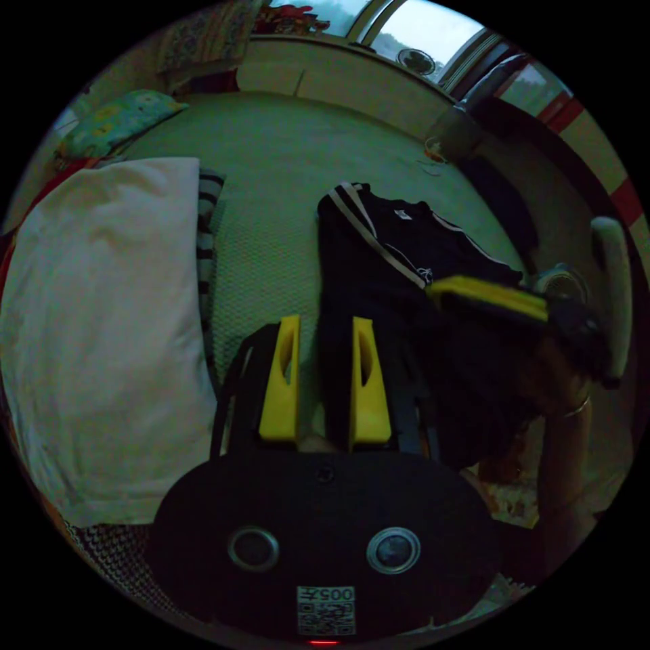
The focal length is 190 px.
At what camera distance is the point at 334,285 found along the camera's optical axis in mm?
286

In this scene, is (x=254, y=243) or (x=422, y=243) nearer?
(x=254, y=243)

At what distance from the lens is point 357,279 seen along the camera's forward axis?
0.291 meters

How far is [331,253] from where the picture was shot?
11.64 inches

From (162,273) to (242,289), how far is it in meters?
0.121

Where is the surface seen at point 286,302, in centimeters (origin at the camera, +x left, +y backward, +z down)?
(6.0, -26.7, -4.1)

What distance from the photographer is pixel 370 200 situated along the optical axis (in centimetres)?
34.6

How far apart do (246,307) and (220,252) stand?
102 millimetres

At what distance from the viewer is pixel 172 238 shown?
0.455 feet

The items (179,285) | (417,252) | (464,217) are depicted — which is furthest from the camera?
(464,217)

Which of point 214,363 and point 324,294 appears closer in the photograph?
point 214,363

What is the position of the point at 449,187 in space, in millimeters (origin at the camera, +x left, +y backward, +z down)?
(-601, -668, -716)

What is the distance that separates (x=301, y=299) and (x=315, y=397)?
0.460ft

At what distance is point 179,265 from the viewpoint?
0.145 m

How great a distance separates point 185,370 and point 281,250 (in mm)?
224

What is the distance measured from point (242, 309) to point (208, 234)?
0.111 metres

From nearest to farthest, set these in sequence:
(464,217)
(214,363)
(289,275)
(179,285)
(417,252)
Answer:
(179,285) < (214,363) < (289,275) < (417,252) < (464,217)

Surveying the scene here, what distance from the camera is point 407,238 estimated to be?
1.204 ft

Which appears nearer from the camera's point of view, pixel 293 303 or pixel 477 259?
pixel 293 303

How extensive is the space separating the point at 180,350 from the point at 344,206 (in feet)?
1.048

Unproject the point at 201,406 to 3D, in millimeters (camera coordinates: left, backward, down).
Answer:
(125, -153, 73)

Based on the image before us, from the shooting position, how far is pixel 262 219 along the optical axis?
0.286 meters

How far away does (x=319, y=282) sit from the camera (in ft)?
0.955
